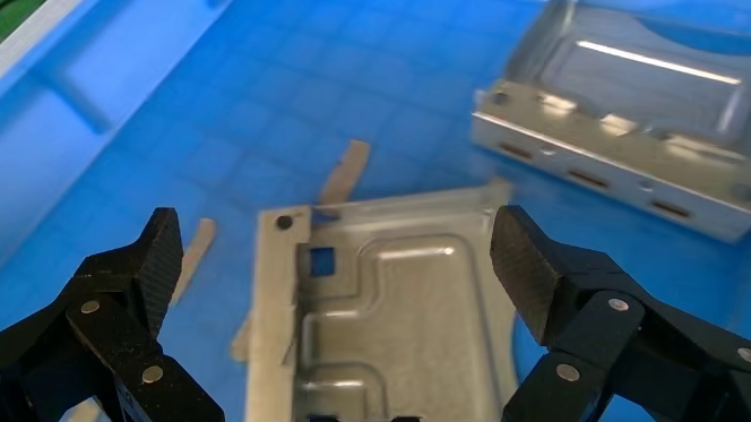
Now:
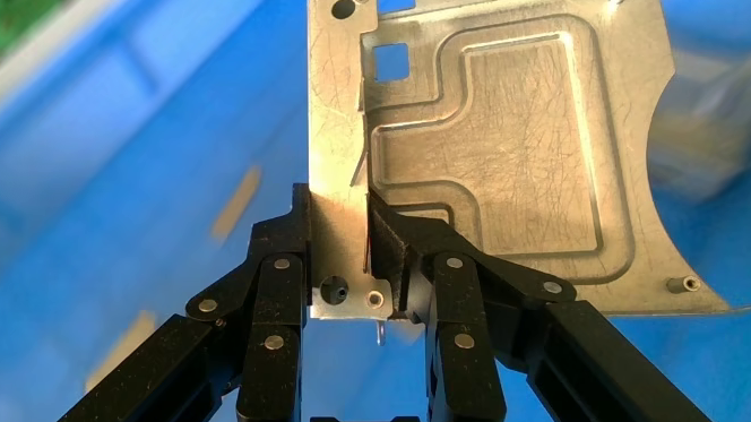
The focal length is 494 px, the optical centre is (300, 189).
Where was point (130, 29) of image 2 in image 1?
[61, 63]
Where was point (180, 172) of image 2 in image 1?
[126, 223]
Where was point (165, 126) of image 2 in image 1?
[112, 168]
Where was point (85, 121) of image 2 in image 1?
[15, 170]
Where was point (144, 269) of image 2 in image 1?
hidden
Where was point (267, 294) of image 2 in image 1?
on the gripper
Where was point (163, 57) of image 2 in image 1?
[105, 90]
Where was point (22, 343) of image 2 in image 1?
out of view
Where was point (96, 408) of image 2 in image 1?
on the gripper
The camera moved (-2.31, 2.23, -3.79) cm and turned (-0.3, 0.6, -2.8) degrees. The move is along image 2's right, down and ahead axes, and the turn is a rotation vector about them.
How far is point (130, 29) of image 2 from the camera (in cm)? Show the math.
Match in image 1: (61, 63)
Lens distortion: small
With the camera's turn undone = (61, 63) rotated by (0.3, -0.6, 2.8) degrees = (61, 48)
Parallax in x = 61 - 130 = -69 px
Pixels from centre = 61 - 300 = -239 px
Depth = (focal length × move right - pixels from centre × move ahead) / parallax = (494 × (-2.31) - (-239) × (-3.79)) / (-69) = (-1141.14 - 905.81) / (-69) = -2046.95 / (-69) = 29.7 cm
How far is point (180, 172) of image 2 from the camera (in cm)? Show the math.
Match in image 1: (126, 223)
Lens distortion: small
With the camera's turn undone = (126, 223) rotated by (0.3, -0.6, 2.8) degrees = (119, 212)
Parallax in x = 119 - 180 = -61 px
Pixels from centre = 119 - 300 = -181 px
Depth = (focal length × move right - pixels from centre × move ahead) / parallax = (494 × (-2.31) - (-181) × (-3.79)) / (-61) = (-1141.14 - 685.99) / (-61) = -1827.13 / (-61) = 30.0 cm
